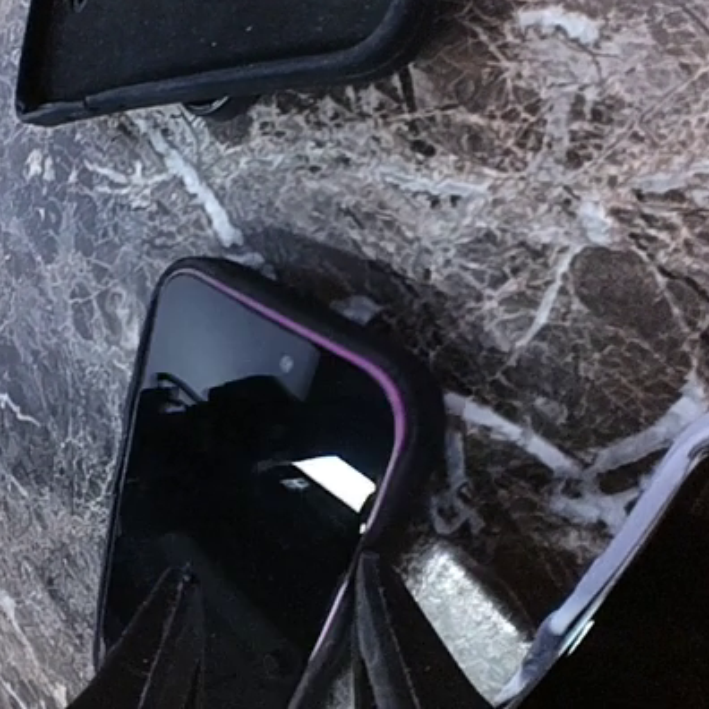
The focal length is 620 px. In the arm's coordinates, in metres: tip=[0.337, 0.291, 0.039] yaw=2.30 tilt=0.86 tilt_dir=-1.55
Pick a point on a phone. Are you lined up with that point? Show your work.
Phone: pixel (283, 432)
Spot straight below the gripper: (332, 567)
Offset right in the image ≈ -0.012 m
Offset up in the image ≈ 0.026 m
Image right, in the arm's axes = (cos(yaw), sin(yaw)) = (cos(2.30), sin(2.30)) = (-0.666, 0.746)
Image up, in the arm's axes = (-sin(yaw), cos(yaw)) = (-0.746, -0.666)
Move = offset right * image right + offset up * image up = -0.012 * (-0.666, 0.746) + 0.026 * (-0.746, -0.666) = (-0.011, -0.026) m
Goal = tip + move = (0.337, 0.291) + (-0.011, -0.026) = (0.326, 0.265) m
Length of the move = sqrt((-0.011)^2 + (-0.026)^2) = 0.028 m
Lined up (within 0.02 m)? 0.028 >= 0.02, so no
